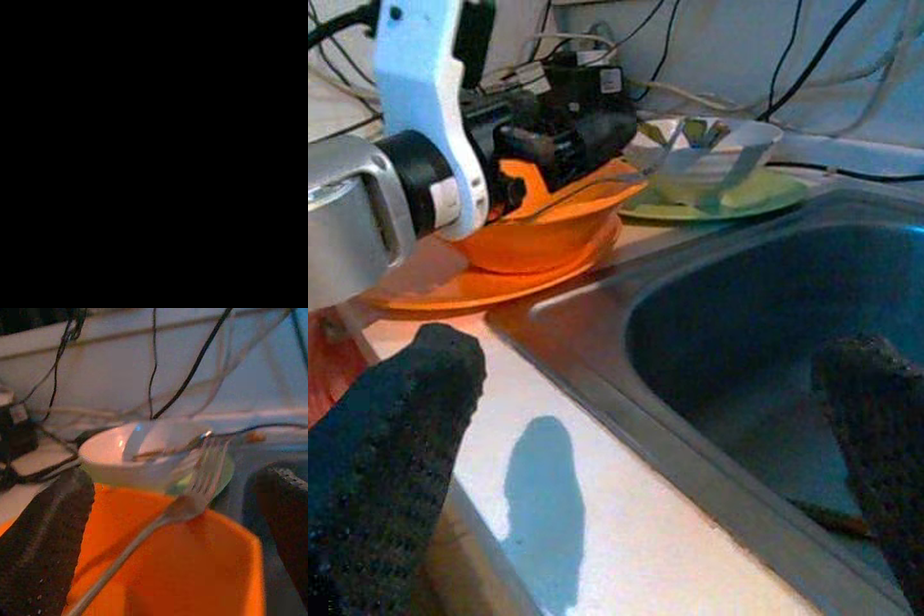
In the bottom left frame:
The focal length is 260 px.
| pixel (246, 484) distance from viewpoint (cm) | 34 |
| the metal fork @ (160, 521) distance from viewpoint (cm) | 17 |
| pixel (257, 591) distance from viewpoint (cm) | 11 |
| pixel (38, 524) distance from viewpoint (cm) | 7 |
